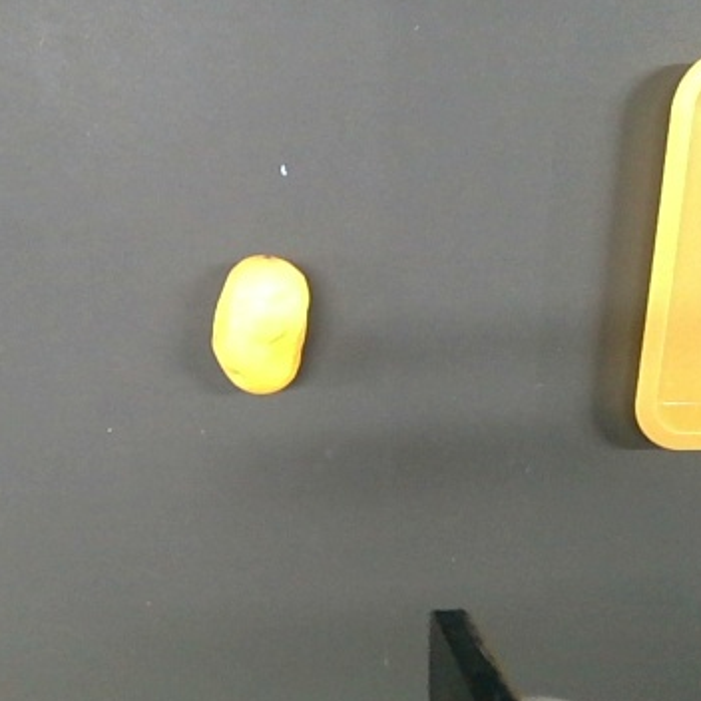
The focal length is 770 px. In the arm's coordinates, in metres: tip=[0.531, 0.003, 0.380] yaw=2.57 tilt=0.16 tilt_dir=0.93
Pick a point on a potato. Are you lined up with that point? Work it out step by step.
Potato: pixel (259, 317)
Spot straight below the gripper: (244, 341)
Error right in the image: about 0.009 m
Error up in the image: about 0.015 m
Image right, in the arm's axes = (cos(yaw), sin(yaw)) = (cos(2.57), sin(2.57)) = (-0.841, 0.541)
Image up, in the arm's axes = (-sin(yaw), cos(yaw)) = (-0.541, -0.841)
Move = error right * image right + error up * image up = 0.009 * (-0.841, 0.541) + 0.015 * (-0.541, -0.841) = (-0.016, -0.008) m
New position = tip + move = (0.531, 0.003) + (-0.016, -0.008) = (0.515, -0.005) m
Distance to move = sqrt((-0.016)^2 + (-0.008)^2) = 0.018 m
Lined up (within 0.02 m)? 0.018 < 0.02, so yes
